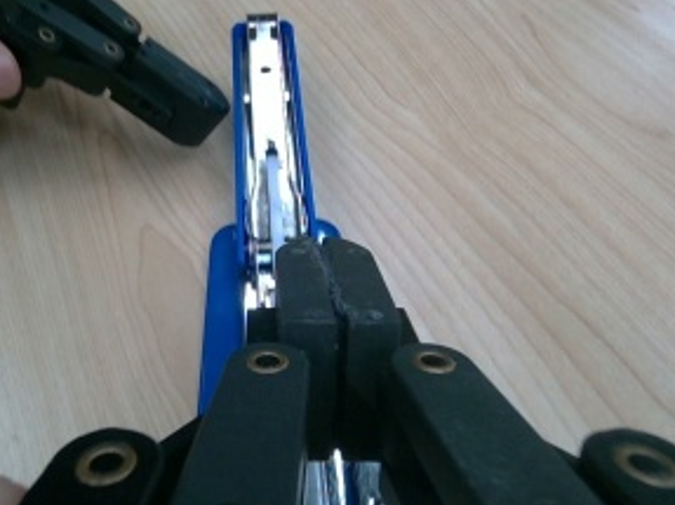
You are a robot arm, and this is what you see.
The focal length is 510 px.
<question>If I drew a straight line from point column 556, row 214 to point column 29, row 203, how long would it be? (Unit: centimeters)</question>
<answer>Straight line: 21.4 centimeters.</answer>
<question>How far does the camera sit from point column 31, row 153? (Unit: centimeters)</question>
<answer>It's roughly 21.0 centimeters from the lens.</answer>
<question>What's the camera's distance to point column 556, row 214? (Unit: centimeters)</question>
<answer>Roughly 21.6 centimeters from the viewpoint.</answer>
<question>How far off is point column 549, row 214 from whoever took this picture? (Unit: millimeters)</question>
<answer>Roughly 215 millimeters from the viewpoint.</answer>
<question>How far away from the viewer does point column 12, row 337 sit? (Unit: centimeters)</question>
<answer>About 16.7 centimeters from the camera.</answer>
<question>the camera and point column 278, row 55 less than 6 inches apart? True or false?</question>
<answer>False</answer>
